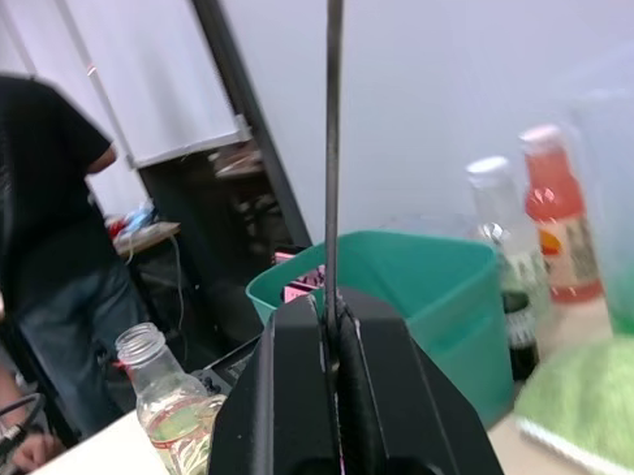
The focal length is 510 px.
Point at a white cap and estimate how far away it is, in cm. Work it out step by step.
Location: (487, 172)
Opposite edges: (469, 177), (508, 167)
Size in pixels = sqrt((508 - 469)**2 + (177 - 167)**2) = 40 px
True size ~ 3.7 cm
Depth = focal length * true size / size in pixels = 510 * 3.7 / 40 = 47.2 cm
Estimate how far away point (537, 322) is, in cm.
50.0
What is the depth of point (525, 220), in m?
0.508
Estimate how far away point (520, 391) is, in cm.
47.0
